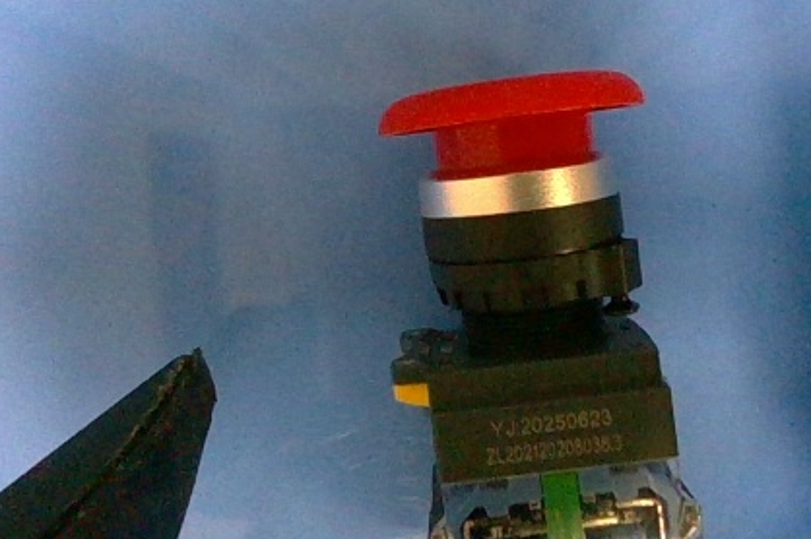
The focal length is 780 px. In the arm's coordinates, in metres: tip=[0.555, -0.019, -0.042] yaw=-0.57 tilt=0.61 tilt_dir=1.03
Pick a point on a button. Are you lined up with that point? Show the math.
Button: at (530, 361)
Where the gripper would land if lowered straight down: (511, 362)
Error right in the picture ~ 0.003 m
Error up in the picture ~ 0.001 m
Picture right, in the arm's axes = (cos(yaw), sin(yaw)) = (cos(-0.57), sin(-0.57)) = (0.842, -0.540)
Picture up, in the arm's axes = (-sin(yaw), cos(yaw)) = (0.540, 0.842)
Move = error right * picture right + error up * picture up = 0.003 * (0.842, -0.540) + 0.001 * (0.540, 0.842) = (0.003, -0.001) m
Goal = tip + move = (0.555, -0.019) + (0.003, -0.001) = (0.558, -0.020) m
Distance to move = sqrt(0.003**2 + (-0.001)**2) = 0.003 m
Lined up (within 0.02 m)? 0.003 < 0.02, so yes
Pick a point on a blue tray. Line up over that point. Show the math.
Blue tray: at (115, 113)
Where the gripper would land if lowered straight down: (511, 362)
Error right in the picture ~ -0.067 m
Error up in the picture ~ 0.038 m
Picture right, in the arm's axes = (cos(yaw), sin(yaw)) = (cos(-0.57), sin(-0.57)) = (0.842, -0.540)
Picture up, in the arm's axes = (-sin(yaw), cos(yaw)) = (0.540, 0.842)
Move = error right * picture right + error up * picture up = -0.067 * (0.842, -0.540) + 0.038 * (0.540, 0.842) = (-0.036, 0.068) m
Goal = tip + move = (0.555, -0.019) + (-0.036, 0.068) = (0.519, 0.049) m
Distance to move = sqrt((-0.036)**2 + 0.068**2) = 0.077 m
Lined up to begin with (within 0.02 m)? 0.077 >= 0.02, so no
